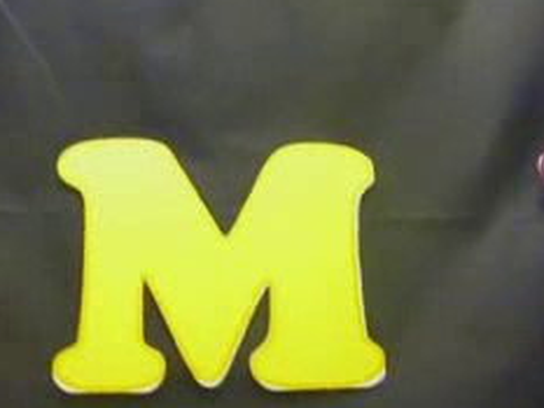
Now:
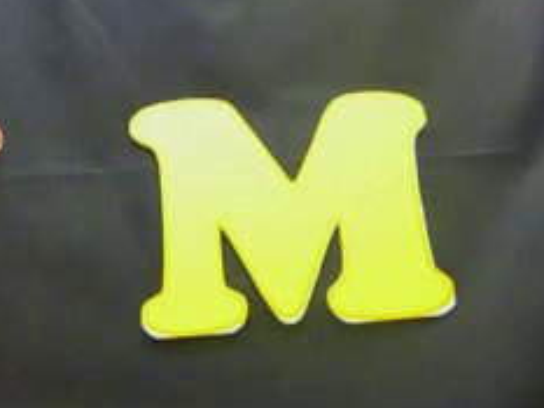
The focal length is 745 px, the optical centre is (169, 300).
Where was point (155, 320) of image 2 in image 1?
[67, 373]
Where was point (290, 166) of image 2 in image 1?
[224, 218]
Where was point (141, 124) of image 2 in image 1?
[70, 162]
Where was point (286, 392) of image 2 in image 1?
out of view
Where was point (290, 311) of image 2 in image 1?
[210, 373]
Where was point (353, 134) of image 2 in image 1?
[295, 187]
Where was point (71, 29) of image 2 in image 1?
[7, 52]
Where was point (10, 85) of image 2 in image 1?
out of view
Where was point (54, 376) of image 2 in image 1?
out of view
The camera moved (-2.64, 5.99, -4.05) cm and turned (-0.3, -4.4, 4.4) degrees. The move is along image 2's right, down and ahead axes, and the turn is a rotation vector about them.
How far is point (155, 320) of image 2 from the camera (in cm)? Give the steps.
In image 1: (67, 373)
Lens distortion: too large to triangulate
Depth ≈ 79.2 cm
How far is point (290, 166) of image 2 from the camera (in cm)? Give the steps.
In image 1: (224, 218)
Lens distortion: too large to triangulate
Depth ≈ 82.2 cm
